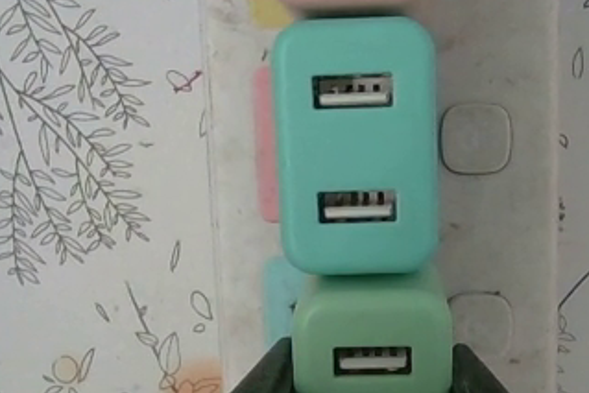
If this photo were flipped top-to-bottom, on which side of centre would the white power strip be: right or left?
right
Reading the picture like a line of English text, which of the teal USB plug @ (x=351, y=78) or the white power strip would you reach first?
the teal USB plug
